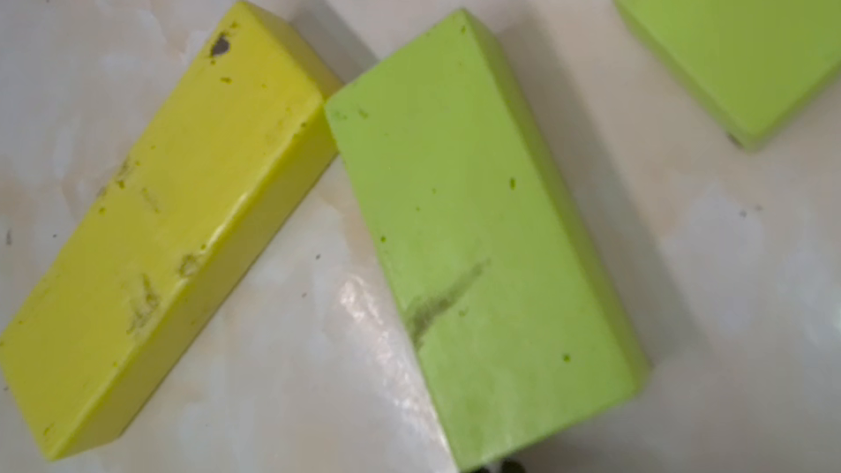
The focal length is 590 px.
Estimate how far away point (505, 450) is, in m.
0.08
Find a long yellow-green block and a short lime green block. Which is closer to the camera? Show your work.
Long yellow-green block: pixel (168, 228), depth ≈ 11.1 cm
Short lime green block: pixel (482, 237), depth ≈ 8.6 cm
Depths: 8.6 < 11.1
Answer: short lime green block
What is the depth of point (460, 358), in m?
0.09
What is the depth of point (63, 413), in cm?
11.5
